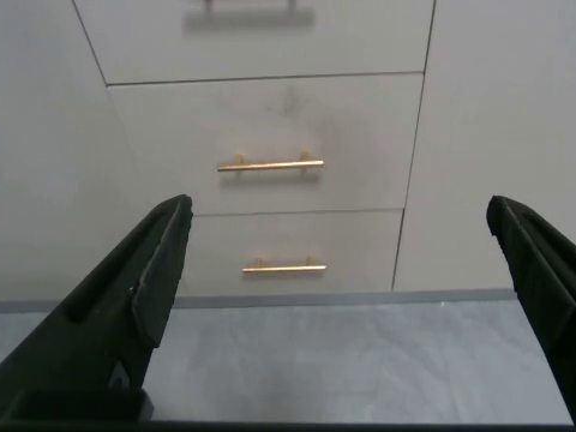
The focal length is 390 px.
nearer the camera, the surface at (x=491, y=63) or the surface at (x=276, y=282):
surface at (x=491, y=63)
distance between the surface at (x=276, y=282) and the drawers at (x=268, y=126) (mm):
333
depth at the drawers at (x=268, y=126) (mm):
530
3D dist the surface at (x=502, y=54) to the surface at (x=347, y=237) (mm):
342
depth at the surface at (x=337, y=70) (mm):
471
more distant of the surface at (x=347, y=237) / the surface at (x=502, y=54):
surface at (x=347, y=237)
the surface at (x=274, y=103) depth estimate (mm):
506
